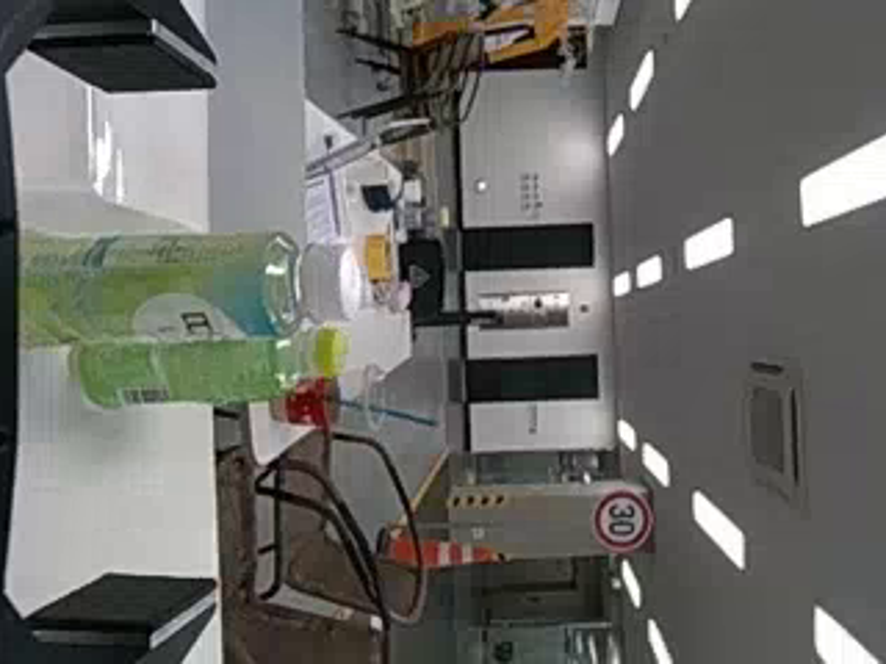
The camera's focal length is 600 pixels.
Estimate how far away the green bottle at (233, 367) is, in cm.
34.8
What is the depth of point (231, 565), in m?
1.38
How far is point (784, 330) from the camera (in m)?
3.74
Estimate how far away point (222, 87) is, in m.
0.52
